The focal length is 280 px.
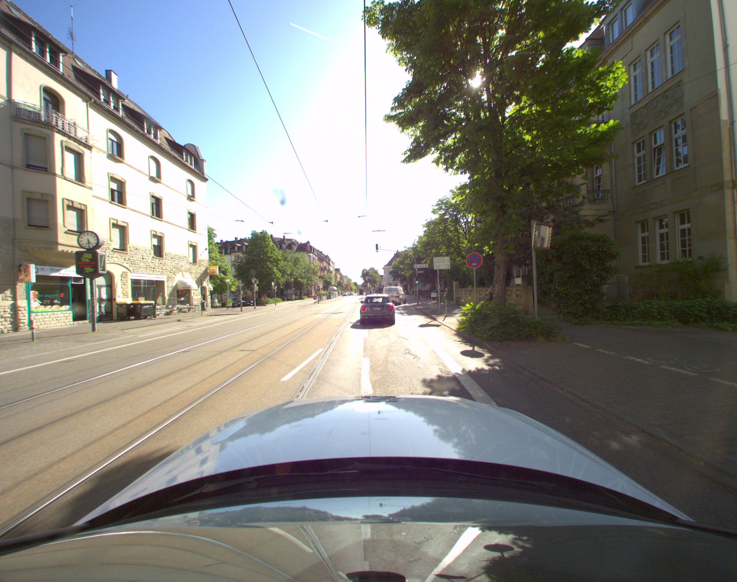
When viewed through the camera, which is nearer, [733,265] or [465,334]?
[465,334]

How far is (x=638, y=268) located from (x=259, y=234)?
51912 millimetres

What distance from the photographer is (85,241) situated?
14.1 m

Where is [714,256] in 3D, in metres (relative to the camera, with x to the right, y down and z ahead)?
(13.34, -1.26, 10.79)

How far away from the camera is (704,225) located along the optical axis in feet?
36.6

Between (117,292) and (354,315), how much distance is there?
58.4 ft

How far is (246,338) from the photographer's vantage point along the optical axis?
31.3 feet

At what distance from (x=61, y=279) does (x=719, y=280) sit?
34.9 m

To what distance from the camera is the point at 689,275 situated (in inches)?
454

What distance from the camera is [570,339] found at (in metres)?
7.27

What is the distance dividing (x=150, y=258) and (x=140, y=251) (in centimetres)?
105

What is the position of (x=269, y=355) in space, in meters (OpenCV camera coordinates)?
(-2.55, 1.59, 6.76)

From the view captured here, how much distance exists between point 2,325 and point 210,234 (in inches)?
1432

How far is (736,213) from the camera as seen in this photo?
10500 millimetres

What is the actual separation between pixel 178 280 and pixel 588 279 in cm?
3154

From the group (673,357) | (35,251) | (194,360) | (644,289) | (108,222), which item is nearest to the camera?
(673,357)

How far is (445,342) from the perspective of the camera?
8.14 meters

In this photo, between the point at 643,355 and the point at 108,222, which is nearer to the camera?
the point at 643,355

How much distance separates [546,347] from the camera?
22.1 ft

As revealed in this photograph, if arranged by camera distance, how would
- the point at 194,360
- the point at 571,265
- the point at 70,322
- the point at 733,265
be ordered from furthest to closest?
the point at 70,322, the point at 733,265, the point at 571,265, the point at 194,360

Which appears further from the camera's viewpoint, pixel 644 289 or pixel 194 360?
pixel 644 289

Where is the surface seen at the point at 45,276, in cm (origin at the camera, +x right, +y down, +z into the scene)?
(-2160, -81, 1814)

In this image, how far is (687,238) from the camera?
1191 cm
